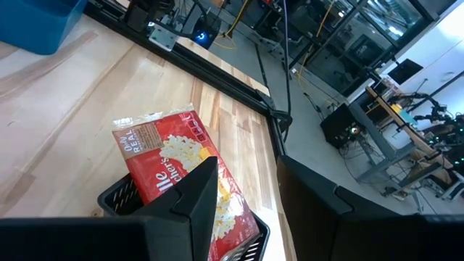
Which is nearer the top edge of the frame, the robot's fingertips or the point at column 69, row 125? The point at column 69, row 125 is nearer the top of the frame than the robot's fingertips.
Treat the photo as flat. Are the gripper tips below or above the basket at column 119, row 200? In the photo, the gripper tips are above the basket at column 119, row 200.
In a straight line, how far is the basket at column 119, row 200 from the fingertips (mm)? The gap is 160 mm.
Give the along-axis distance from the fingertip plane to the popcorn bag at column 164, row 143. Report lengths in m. 0.122 m from the fingertips.
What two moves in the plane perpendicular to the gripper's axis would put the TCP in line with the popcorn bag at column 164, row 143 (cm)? Move the gripper 7.8 cm left and 4.1 cm down.
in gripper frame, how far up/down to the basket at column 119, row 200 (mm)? The up/down offset of the basket at column 119, row 200 from the tool axis, in the gripper frame, is 80 mm down.
